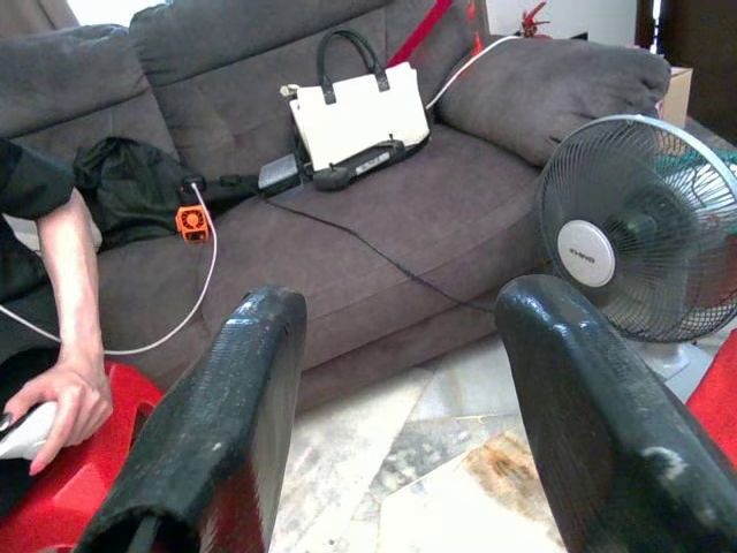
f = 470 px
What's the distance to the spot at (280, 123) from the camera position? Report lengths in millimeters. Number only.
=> 1116
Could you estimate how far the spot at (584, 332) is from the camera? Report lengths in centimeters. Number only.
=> 7.2
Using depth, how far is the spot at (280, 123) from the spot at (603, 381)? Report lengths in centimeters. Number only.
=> 114.6
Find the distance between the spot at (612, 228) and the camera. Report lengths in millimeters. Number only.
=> 632
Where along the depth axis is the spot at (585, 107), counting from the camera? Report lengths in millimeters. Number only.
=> 779
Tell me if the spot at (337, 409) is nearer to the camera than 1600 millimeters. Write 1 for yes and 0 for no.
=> 1
